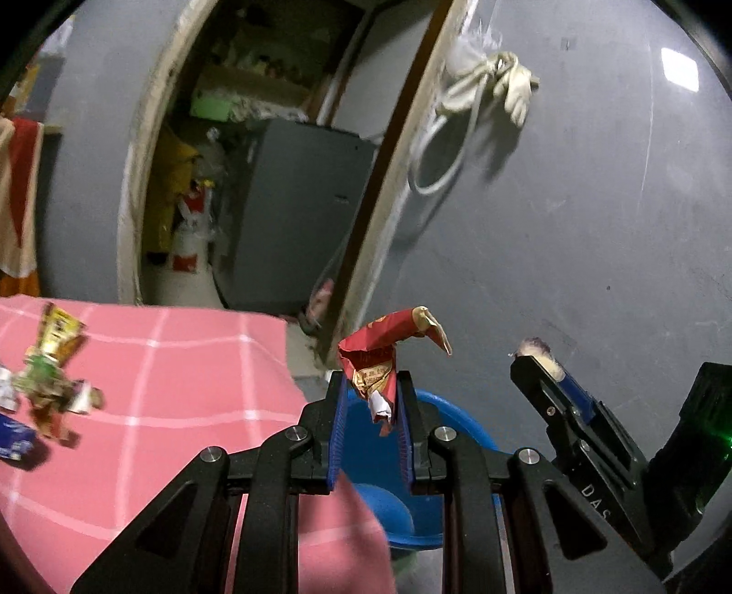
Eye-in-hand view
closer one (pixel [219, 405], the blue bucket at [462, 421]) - Pixel [219, 405].
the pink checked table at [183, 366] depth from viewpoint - 223 mm.
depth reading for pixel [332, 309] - 1035 mm.
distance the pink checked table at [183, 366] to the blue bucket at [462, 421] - 398 mm.
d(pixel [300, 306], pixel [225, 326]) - 1002 mm.
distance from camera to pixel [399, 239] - 881 mm.
